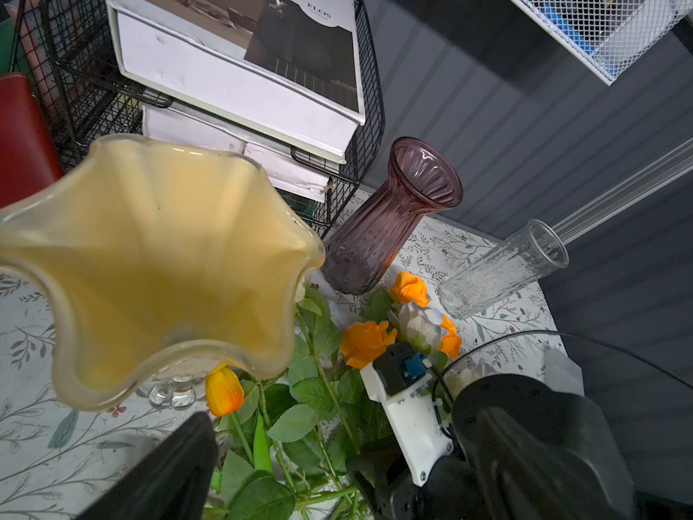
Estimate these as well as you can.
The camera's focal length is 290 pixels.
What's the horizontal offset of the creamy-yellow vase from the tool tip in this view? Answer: Left 14.1cm.
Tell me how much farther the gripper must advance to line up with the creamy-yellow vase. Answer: 11.8cm.
